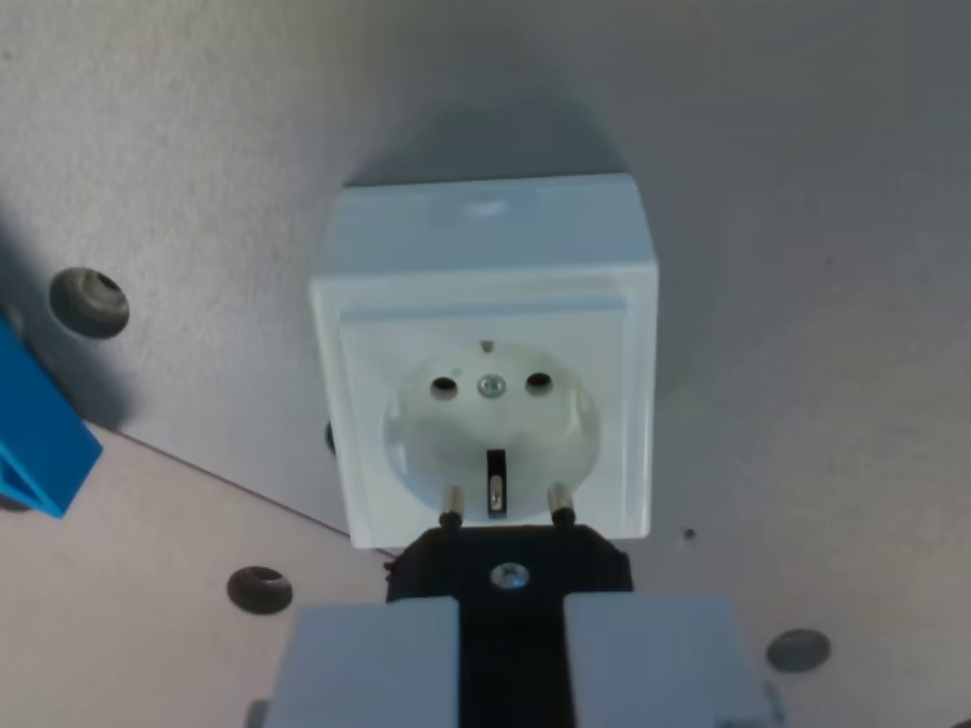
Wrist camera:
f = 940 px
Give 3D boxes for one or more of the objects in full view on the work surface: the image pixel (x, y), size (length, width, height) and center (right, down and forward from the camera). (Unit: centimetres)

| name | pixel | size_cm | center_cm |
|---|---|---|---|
| white power socket | [493, 342] | [5.8, 5.7, 4.9] | [0.1, -0.2, 18.8] |

